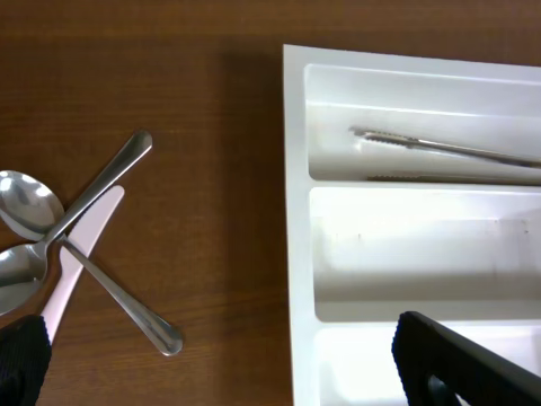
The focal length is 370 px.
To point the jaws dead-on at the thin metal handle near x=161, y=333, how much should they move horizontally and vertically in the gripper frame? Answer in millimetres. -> Move the gripper 48 millimetres left and 143 millimetres down.
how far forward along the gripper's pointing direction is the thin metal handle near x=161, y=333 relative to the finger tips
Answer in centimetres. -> The thin metal handle near x=161, y=333: 14.0 centimetres.
